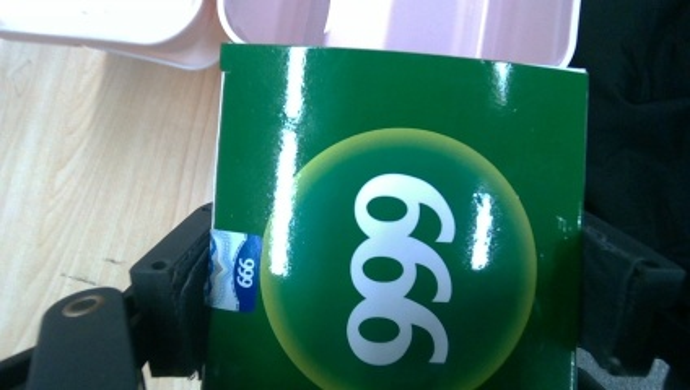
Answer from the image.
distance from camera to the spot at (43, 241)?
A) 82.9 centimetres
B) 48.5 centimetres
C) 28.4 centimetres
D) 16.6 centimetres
C
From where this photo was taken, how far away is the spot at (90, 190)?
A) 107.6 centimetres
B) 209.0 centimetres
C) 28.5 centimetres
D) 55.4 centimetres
C
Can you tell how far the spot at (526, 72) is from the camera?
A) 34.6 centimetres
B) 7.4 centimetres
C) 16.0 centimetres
B
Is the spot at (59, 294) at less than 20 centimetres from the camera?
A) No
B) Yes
A
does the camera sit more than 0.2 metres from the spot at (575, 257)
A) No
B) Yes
A
